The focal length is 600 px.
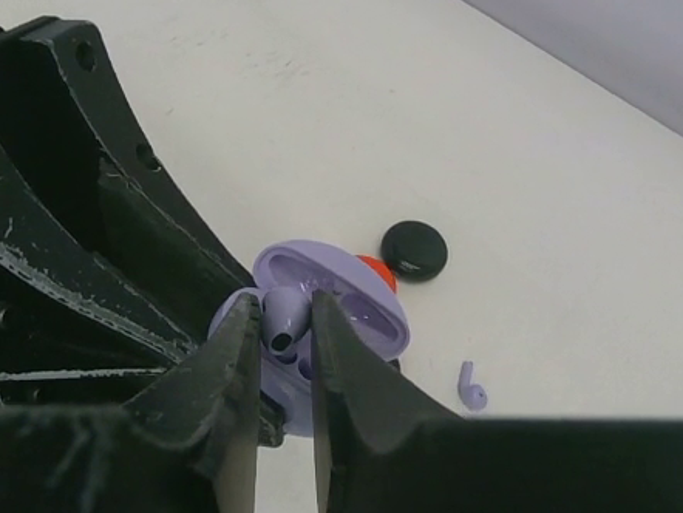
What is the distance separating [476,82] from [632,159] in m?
0.156

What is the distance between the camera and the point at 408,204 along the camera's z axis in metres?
0.487

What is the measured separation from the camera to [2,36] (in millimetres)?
147

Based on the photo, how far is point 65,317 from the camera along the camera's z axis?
6.08 inches

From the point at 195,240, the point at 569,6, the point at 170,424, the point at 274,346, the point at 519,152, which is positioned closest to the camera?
the point at 170,424

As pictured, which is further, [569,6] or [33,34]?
[569,6]

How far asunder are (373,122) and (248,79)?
120 millimetres

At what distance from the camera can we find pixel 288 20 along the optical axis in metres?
0.593

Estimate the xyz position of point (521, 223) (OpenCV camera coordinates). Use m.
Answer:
(0.144, -0.027, 0.496)

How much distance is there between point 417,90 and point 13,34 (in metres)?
0.455

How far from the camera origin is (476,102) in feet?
1.863

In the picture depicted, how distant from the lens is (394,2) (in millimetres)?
636

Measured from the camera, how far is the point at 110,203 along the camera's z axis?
168mm

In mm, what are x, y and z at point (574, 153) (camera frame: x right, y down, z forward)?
(207, -92, 551)

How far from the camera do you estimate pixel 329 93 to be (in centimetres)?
54.3

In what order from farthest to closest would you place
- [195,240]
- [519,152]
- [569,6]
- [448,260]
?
[569,6] → [519,152] → [448,260] → [195,240]

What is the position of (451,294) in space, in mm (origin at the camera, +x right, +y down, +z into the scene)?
(80, 27, 447)

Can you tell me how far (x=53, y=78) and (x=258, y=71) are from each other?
410 mm

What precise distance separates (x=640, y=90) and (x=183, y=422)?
64.6 cm

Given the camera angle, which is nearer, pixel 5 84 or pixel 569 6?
pixel 5 84

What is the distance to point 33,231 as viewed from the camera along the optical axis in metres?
0.136

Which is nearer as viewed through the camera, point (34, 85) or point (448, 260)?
point (34, 85)

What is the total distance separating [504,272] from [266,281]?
1.134 feet
